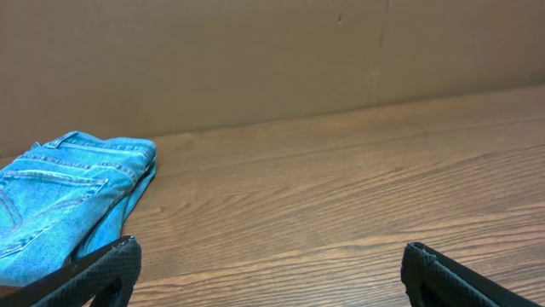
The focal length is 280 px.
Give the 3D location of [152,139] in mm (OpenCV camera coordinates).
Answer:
(-259, -32, 590)

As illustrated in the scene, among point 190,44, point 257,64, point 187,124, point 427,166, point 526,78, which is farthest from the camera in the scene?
point 526,78

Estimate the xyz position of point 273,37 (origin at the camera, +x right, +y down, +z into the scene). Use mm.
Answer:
(1, -226, 536)

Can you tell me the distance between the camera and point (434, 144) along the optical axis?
492 mm

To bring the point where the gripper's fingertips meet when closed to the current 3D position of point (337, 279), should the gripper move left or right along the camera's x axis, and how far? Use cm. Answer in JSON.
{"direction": "right", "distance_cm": 6.5}

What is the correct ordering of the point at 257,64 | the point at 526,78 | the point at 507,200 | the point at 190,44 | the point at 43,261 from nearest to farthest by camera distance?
the point at 43,261 → the point at 507,200 → the point at 190,44 → the point at 257,64 → the point at 526,78

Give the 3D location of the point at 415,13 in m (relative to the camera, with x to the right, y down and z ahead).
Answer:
(0.295, -0.291, 0.566)

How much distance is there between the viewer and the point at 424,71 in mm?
646

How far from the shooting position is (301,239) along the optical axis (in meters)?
0.32

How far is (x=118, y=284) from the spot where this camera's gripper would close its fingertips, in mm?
48

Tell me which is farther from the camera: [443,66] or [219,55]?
[443,66]

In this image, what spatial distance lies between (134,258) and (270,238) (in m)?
0.25

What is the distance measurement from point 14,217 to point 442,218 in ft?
1.67

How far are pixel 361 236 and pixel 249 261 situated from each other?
0.13 m

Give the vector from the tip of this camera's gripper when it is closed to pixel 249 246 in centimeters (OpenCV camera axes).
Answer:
(-2.7, 7.3, 22.4)

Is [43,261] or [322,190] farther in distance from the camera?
[322,190]

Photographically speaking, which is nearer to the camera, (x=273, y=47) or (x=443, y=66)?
(x=273, y=47)

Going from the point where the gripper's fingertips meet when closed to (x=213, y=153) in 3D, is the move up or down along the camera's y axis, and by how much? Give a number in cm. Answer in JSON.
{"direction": "up", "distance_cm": 3.4}

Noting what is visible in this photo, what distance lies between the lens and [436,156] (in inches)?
18.03

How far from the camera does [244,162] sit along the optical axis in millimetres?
483

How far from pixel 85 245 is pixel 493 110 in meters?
0.78

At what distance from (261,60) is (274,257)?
393 millimetres

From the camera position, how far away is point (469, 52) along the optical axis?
64.3 cm

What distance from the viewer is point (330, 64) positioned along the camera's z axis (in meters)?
0.59

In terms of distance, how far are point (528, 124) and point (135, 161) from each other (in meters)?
0.72

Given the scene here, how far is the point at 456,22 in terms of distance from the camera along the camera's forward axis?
59.7 cm

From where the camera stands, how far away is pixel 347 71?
603mm
